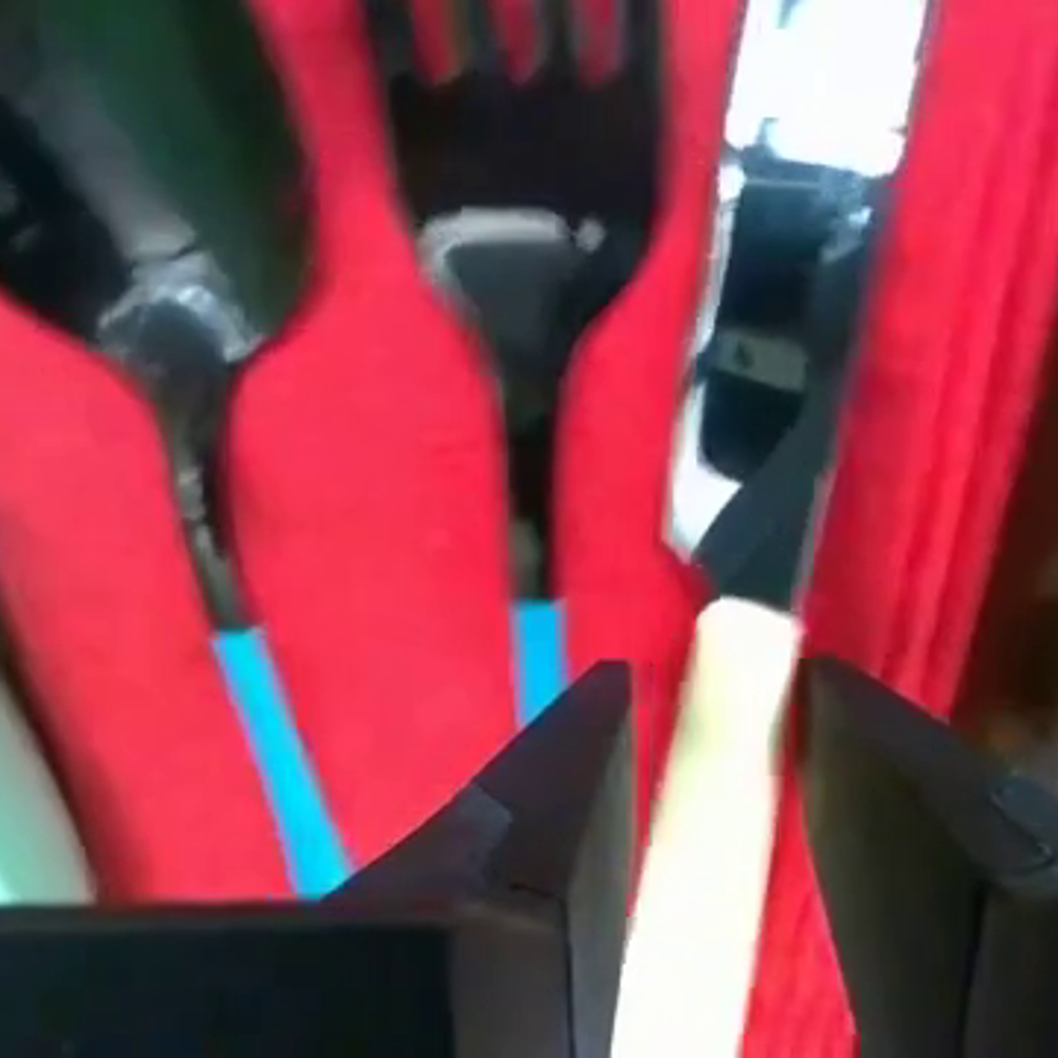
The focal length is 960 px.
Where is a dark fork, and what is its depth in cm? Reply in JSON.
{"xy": [527, 148], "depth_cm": 8.4}
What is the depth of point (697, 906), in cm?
12.1
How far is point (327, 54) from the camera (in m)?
0.082
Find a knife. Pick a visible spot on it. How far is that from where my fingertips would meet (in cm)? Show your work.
Where the fingertips would meet: at (708, 694), depth ≈ 10.9 cm
Knife: at (827, 63), depth ≈ 7.7 cm
Forward = object depth - fingertip depth = 7.7 - 10.9 = -3.2 cm
Right of the fingertips ≈ 0.7 cm
Down from the fingertips ≈ -5.7 cm
Total distance = √(forward² + right² + down²) = √((-3.2)² + 0.7² + (-5.7)²) = 6.6 cm
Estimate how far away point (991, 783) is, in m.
0.072
